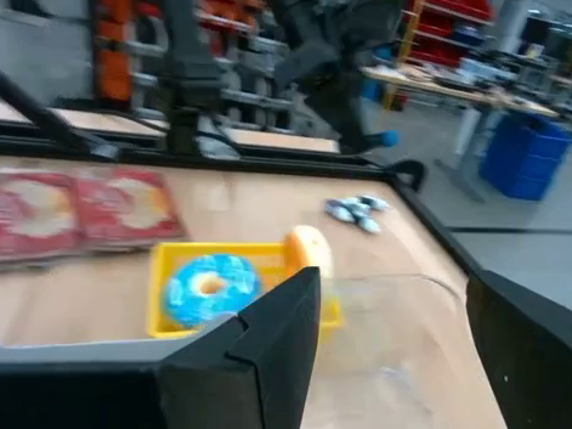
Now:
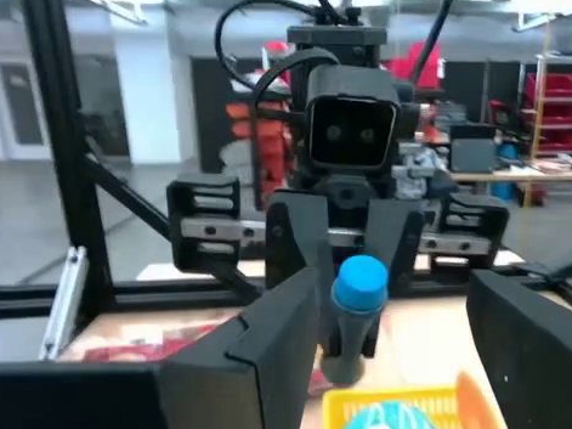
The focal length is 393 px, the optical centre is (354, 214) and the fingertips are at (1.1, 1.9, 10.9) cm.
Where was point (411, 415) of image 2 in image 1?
[241, 266]
